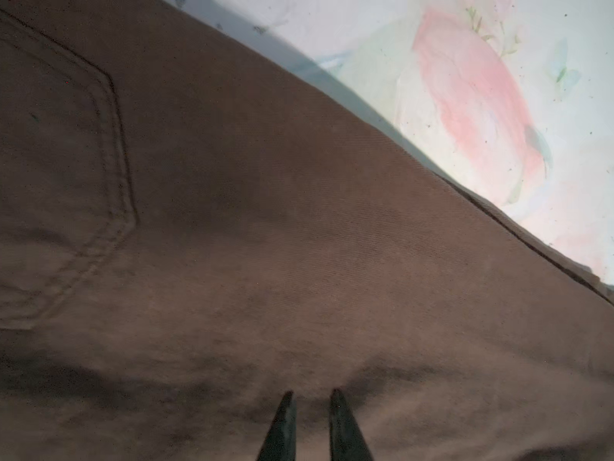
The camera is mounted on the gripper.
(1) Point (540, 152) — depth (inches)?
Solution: 9.5 inches
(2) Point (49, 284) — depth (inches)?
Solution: 4.5 inches
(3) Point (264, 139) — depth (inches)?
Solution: 5.8 inches
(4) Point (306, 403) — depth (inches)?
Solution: 6.3 inches
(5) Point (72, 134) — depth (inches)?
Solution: 4.7 inches
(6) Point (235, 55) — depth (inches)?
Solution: 5.5 inches
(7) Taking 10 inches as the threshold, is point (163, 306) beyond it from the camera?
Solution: No
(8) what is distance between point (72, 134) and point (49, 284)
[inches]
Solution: 2.4 inches
